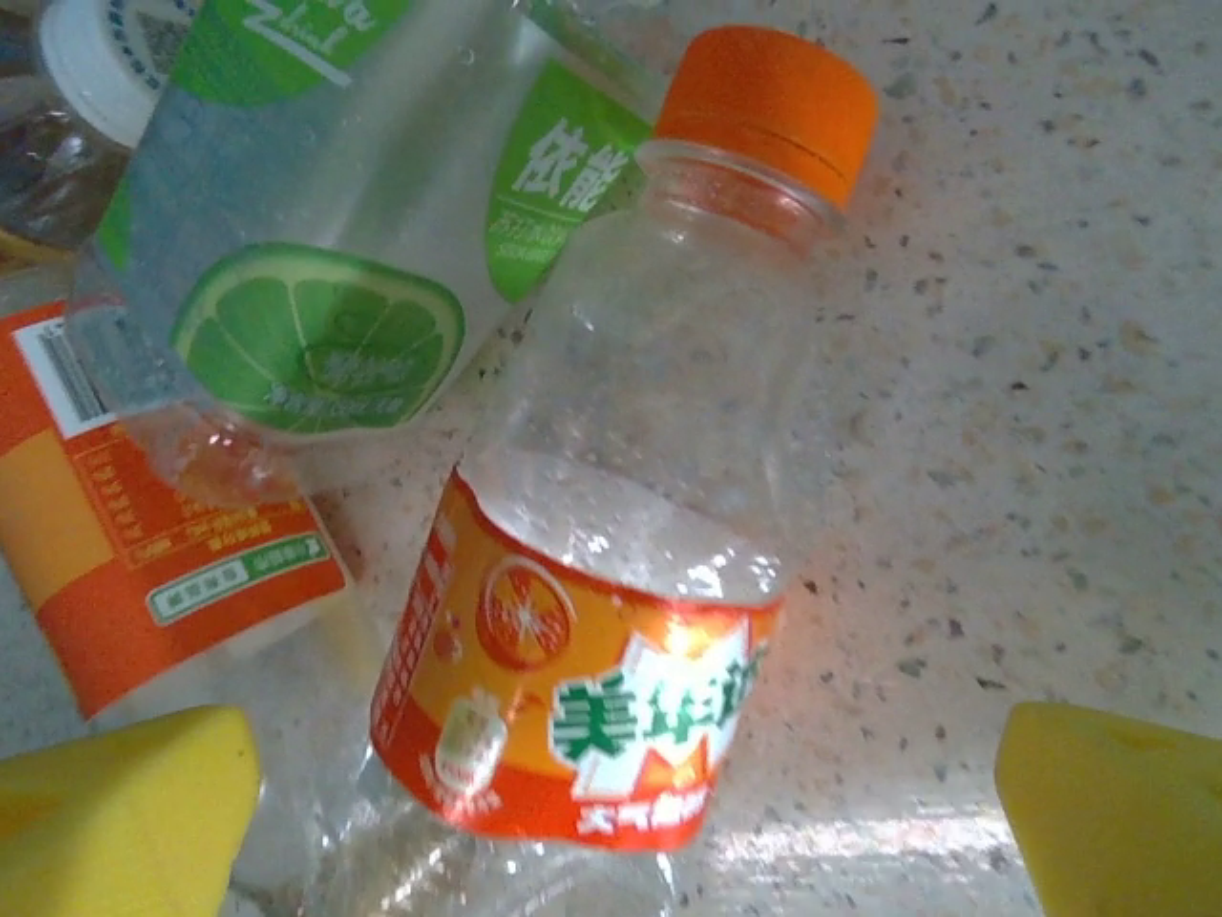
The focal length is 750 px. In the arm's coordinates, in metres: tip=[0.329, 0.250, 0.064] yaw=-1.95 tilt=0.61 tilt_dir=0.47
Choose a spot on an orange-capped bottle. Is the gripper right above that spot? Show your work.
Orange-capped bottle: pixel (631, 575)
Going straight down, the gripper lands at: (640, 730)
Error right in the image ≈ -0.001 m
Error up in the image ≈ 0.021 m
Image right, in the arm's axes = (cos(yaw), sin(yaw)) = (cos(-1.95), sin(-1.95)) = (-0.370, -0.929)
Image up, in the arm's axes = (-sin(yaw), cos(yaw)) = (0.929, -0.370)
Move = error right · image right + error up · image up = -0.001 · (-0.370, -0.929) + 0.021 · (0.929, -0.370) = (0.020, -0.007) m
New position = tip + move = (0.329, 0.250) + (0.020, -0.007) = (0.349, 0.243) m
Distance to move = √(0.020² + (-0.007)²) = 0.021 m
Lined up (within 0.02 m)? 0.021 ≥ 0.02, so no
